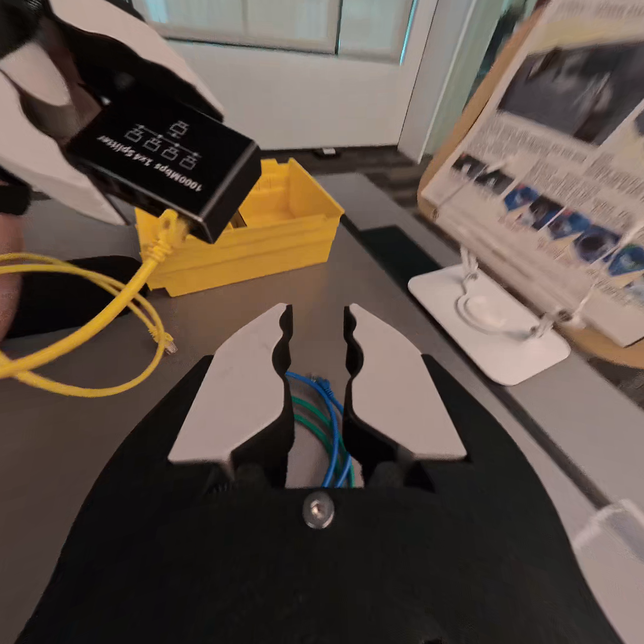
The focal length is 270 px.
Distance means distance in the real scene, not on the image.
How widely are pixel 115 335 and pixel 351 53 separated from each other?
3266mm

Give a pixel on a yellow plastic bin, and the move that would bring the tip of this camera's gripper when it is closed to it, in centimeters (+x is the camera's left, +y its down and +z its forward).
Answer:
(264, 237), offset (8.1, -11.4, 24.0)

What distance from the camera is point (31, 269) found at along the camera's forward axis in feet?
0.845

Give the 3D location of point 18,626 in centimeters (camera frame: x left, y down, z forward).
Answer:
(21.5, 21.6, 19.2)

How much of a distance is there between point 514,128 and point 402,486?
0.399 metres

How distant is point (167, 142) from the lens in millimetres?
150

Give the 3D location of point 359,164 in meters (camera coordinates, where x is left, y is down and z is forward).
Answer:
(-0.383, -1.623, 2.790)

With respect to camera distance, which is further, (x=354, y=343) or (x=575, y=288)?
(x=575, y=288)

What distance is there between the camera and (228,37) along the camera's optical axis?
2.049m

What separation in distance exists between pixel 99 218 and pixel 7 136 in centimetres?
4.6

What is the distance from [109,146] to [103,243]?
0.416 m

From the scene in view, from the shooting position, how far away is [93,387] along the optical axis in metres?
0.306

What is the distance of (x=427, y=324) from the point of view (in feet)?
1.379

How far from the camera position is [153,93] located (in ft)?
0.518

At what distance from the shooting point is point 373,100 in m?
2.756

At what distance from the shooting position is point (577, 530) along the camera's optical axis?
0.264 metres

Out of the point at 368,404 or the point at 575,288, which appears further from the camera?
the point at 575,288

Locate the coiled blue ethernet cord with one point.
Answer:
(329, 400)

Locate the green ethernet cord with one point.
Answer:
(313,427)

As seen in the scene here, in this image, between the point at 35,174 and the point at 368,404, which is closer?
the point at 368,404
